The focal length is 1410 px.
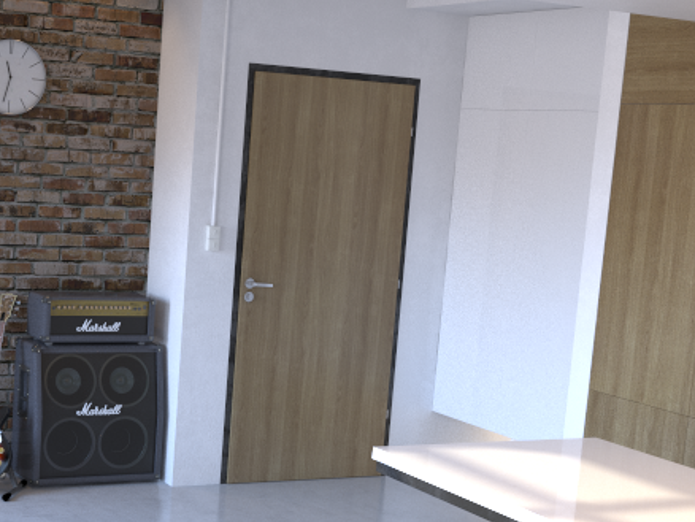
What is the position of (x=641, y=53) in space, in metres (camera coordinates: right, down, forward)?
(1.14, -0.80, 5.73)

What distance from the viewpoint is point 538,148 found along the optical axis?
7.10 meters

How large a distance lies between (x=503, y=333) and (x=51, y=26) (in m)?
2.74

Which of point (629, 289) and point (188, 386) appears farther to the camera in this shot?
point (188, 386)

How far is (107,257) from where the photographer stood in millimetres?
7191

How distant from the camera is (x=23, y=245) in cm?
695

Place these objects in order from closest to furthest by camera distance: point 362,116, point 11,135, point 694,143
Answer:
point 694,143
point 11,135
point 362,116

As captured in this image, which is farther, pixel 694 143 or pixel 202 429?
pixel 202 429

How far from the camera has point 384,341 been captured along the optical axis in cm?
756

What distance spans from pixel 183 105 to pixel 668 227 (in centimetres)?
256

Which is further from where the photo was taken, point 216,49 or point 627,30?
point 216,49

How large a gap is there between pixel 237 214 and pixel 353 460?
151 centimetres

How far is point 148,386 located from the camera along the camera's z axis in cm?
701

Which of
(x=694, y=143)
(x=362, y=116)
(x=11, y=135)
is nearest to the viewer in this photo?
(x=694, y=143)

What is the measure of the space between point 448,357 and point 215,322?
1.38 m

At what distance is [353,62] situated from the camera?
7.29 metres

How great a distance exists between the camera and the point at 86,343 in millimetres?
6922

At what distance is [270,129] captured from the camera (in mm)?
7068

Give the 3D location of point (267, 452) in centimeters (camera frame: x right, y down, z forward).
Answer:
(-41, 100, 726)

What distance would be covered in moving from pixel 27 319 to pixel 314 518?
1.74 m

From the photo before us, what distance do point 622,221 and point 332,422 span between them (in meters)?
2.27

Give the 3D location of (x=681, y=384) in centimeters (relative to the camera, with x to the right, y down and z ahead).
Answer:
(126, 47, 547)

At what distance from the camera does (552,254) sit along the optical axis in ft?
22.9
